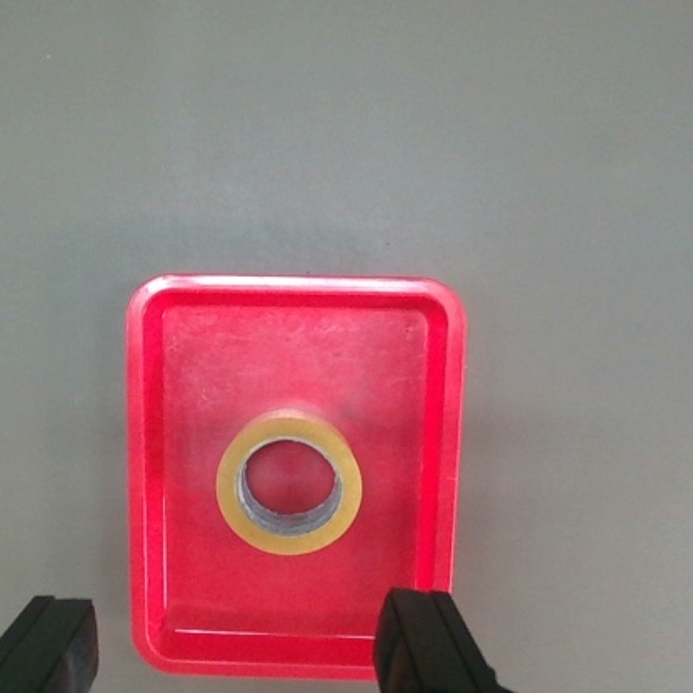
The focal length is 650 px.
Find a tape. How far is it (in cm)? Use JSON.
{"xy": [280, 533], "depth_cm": 51.0}
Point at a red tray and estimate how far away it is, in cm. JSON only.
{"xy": [353, 358], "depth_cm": 53.3}
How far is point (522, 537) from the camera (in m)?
0.547
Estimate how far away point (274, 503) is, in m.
0.551
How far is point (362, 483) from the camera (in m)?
0.546
